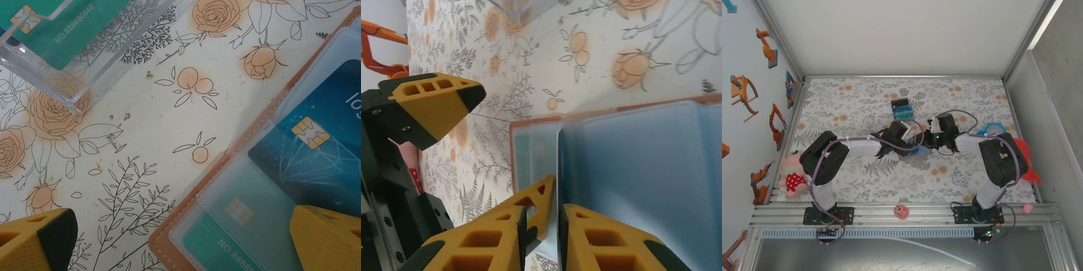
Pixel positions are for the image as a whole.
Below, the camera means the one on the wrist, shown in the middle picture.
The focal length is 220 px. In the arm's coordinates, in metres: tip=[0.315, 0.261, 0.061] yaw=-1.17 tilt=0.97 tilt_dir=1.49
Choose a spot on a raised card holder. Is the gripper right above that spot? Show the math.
Raised card holder: pixel (631, 169)
Where the gripper would land: (605, 195)
Offset right in the image ≈ 0.014 m
Offset up in the image ≈ 0.016 m
Image right, in the arm's axes = (cos(yaw), sin(yaw)) = (cos(-1.17), sin(-1.17)) = (0.390, -0.921)
Image up, in the arm's axes = (-sin(yaw), cos(yaw)) = (0.921, 0.390)
Move = offset right × image right + offset up × image up = 0.014 × (0.390, -0.921) + 0.016 × (0.921, 0.390) = (0.020, -0.007) m
Goal = tip + move = (0.315, 0.261) + (0.020, -0.007) = (0.335, 0.254) m
Distance to move = √(0.020² + (-0.007)²) = 0.021 m
Lined up (within 0.02 m)? 0.021 ≥ 0.02, so no
